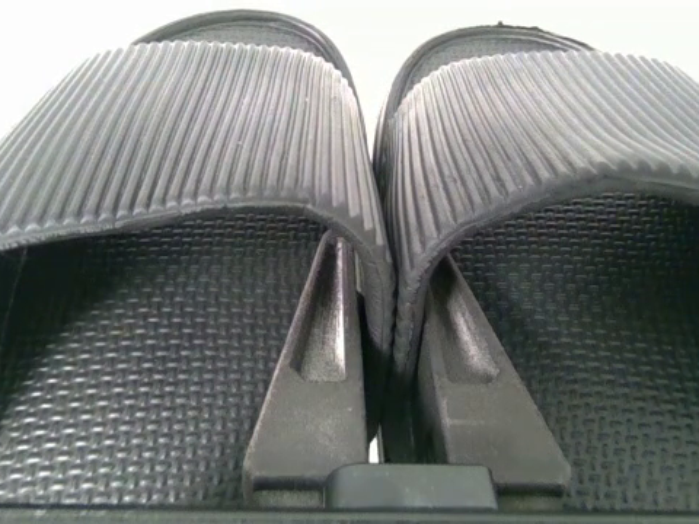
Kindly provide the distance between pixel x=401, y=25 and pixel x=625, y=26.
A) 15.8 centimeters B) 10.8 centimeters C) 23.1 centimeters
A

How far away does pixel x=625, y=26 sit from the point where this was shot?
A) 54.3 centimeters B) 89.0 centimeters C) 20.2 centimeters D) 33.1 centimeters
D

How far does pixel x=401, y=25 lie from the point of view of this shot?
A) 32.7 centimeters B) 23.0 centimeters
A

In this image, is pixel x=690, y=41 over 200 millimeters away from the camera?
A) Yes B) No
A

